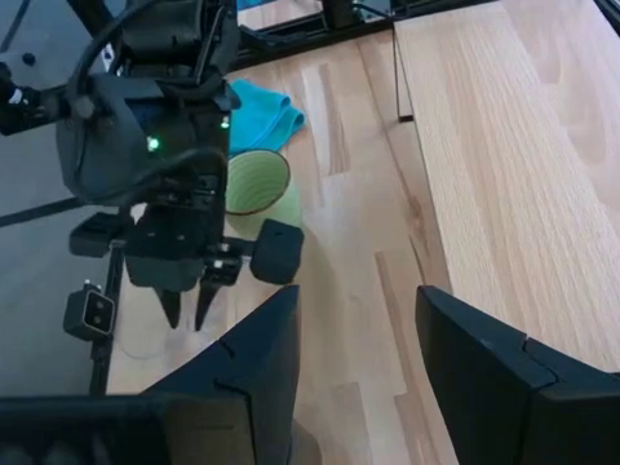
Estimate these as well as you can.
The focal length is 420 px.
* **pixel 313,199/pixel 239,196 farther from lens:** Pixel 313,199
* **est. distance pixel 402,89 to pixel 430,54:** 8 inches
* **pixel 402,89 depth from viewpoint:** 24 inches
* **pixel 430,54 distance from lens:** 16 inches
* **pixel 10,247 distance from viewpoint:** 72 inches
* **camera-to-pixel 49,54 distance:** 104 inches
